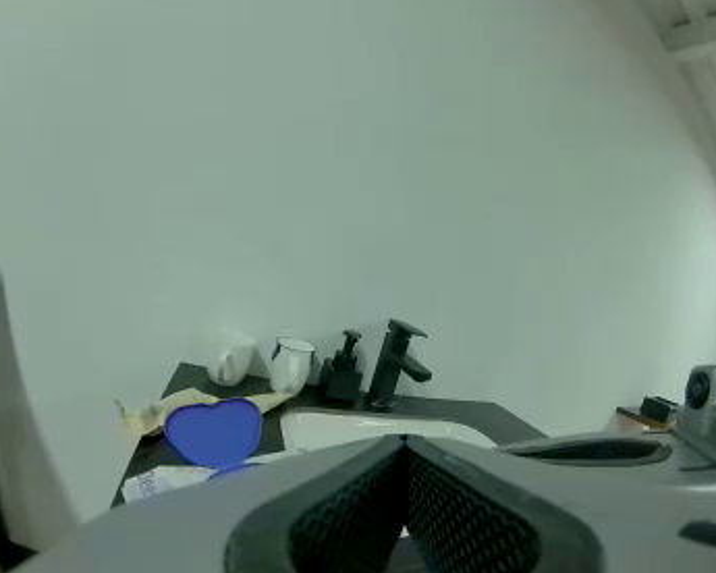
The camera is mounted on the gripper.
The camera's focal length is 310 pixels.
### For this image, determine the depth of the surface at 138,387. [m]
0.532 m

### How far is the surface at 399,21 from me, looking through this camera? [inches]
22.5 in

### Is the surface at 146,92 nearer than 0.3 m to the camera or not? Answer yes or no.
No

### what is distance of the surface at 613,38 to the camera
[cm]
74.9 cm

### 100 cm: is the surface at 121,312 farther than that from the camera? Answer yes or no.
No

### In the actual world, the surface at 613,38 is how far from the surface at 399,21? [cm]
92.6 cm

